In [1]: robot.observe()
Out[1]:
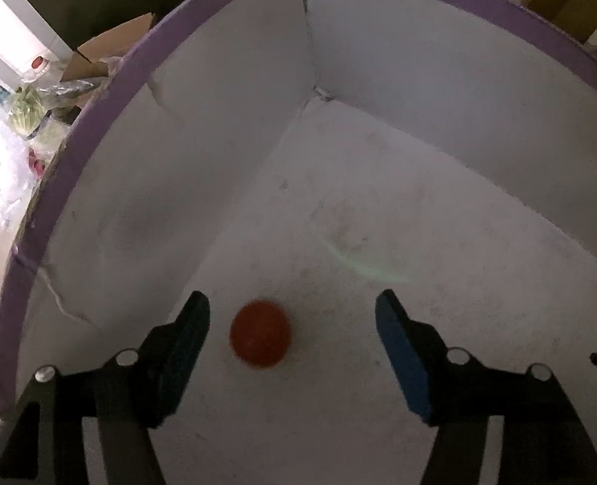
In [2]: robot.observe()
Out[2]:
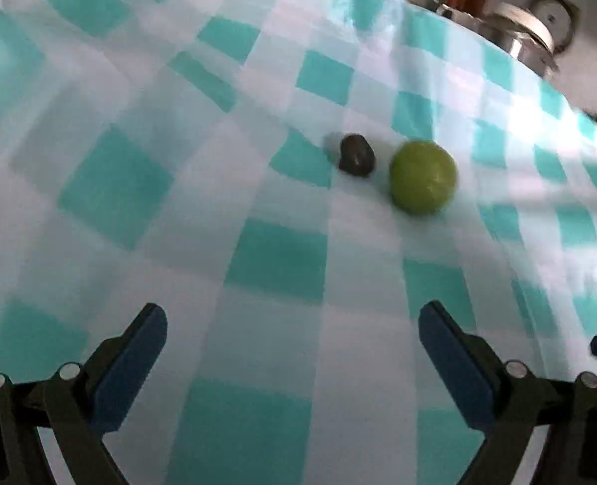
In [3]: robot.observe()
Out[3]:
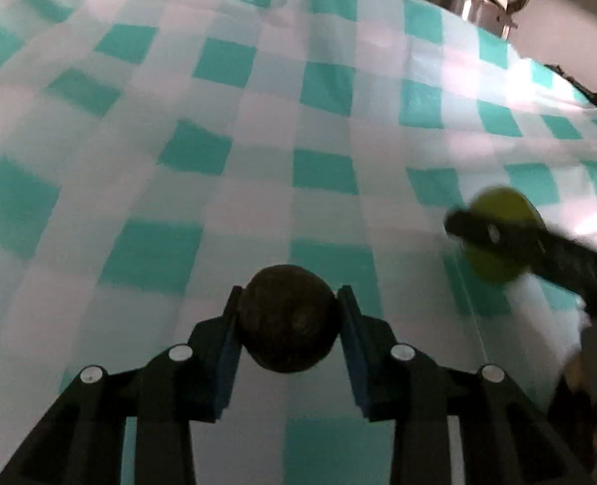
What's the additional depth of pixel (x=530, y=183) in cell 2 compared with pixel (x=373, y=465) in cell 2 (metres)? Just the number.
0.186
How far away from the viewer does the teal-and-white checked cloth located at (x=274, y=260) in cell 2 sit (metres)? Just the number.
0.179
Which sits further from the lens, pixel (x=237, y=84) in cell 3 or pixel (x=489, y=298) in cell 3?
pixel (x=237, y=84) in cell 3
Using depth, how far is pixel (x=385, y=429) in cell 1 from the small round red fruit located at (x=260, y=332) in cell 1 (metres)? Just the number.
0.094
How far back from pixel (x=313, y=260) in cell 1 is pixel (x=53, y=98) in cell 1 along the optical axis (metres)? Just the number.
0.354
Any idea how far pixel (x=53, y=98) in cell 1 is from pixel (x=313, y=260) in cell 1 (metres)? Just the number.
0.809
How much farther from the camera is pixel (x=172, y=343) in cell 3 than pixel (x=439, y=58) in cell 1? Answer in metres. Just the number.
0.022
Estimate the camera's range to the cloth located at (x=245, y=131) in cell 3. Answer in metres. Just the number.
0.263
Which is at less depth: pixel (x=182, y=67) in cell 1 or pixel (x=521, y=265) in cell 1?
pixel (x=182, y=67) in cell 1
